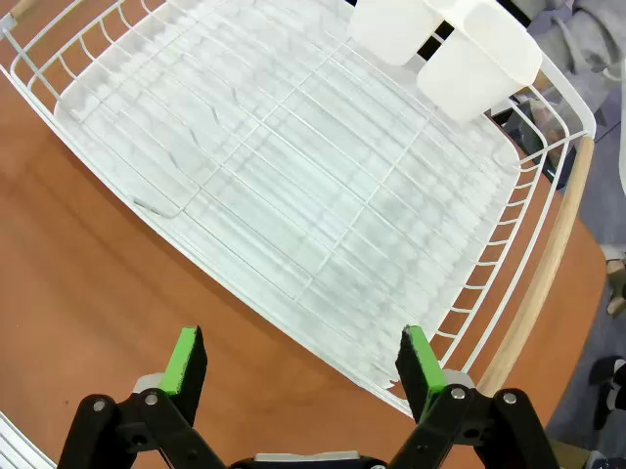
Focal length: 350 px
Between the spot at [201, 220] and the wooden handle at [537, 283], the nearer to the camera turns out to be the wooden handle at [537, 283].
Of the pair the spot at [444, 209] and the spot at [78, 323], the one farther out is the spot at [444, 209].
The spot at [36, 149] appears at a camera distance of 28.2 cm.
